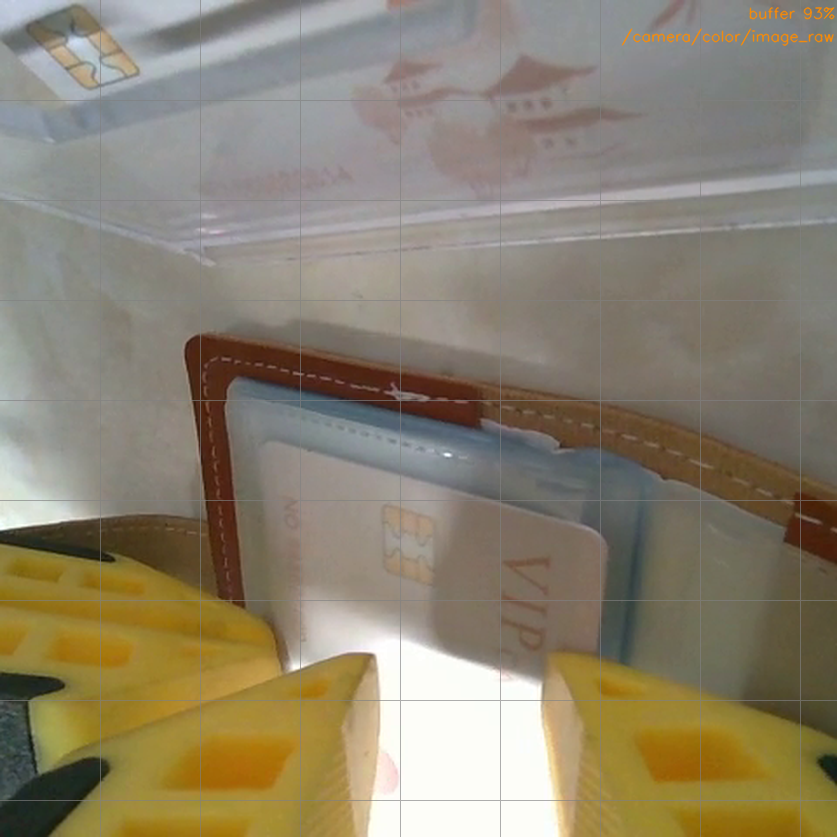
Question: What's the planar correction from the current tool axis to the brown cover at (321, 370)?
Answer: Left: 2.2 centimeters, up: 3.4 centimeters.

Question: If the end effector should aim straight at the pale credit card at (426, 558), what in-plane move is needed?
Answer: Left: 0.5 centimeters, up: 1.3 centimeters.

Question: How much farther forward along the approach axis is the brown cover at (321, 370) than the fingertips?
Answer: 3.1 centimeters.

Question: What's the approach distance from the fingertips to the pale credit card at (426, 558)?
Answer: 1.1 centimeters.

